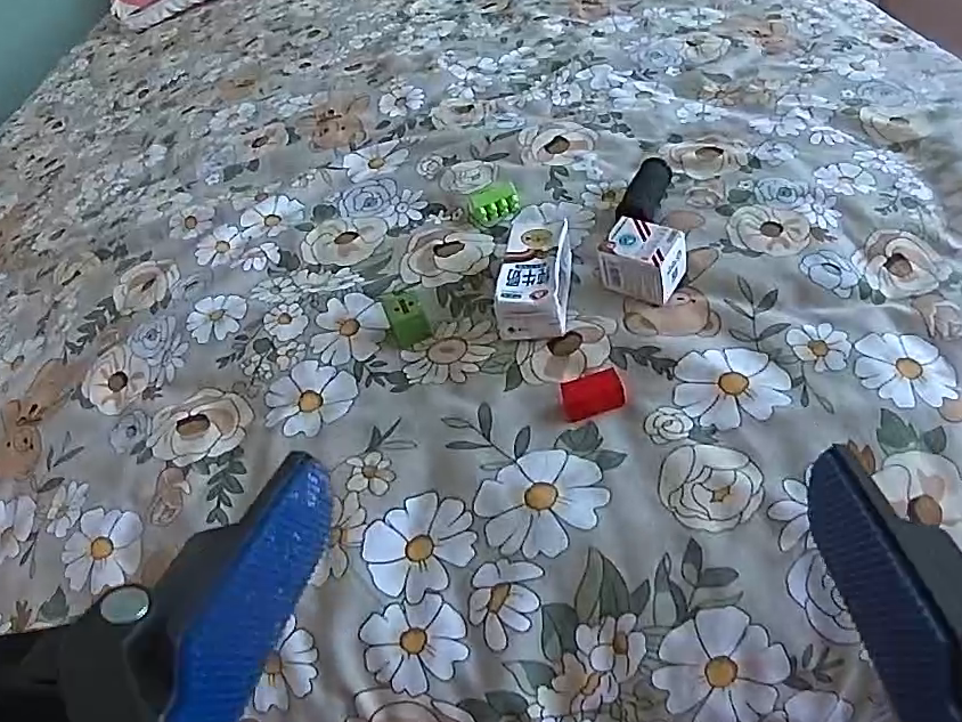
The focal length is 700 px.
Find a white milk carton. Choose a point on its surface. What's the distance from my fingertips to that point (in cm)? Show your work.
Where the fingertips would meet: at (574, 459), depth ≈ 13.1 cm
White milk carton: at (539, 267), depth ≈ 55.4 cm
Ahead = object depth − fingertip depth = 55.4 − 13.1 = 42.3 cm
Right of the fingertips ≈ -2.9 cm
Down from the fingertips ≈ -4.2 cm
Distance = √(ahead² + right² + down²) = √(42.3² + (-2.9)² + (-4.2)²) = 42.6 cm
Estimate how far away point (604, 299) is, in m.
0.559
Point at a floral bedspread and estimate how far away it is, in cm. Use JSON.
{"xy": [545, 617], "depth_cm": 36.3}
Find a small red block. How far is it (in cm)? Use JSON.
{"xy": [589, 396], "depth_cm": 46.9}
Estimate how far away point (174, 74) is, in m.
1.197
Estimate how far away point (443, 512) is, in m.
0.420
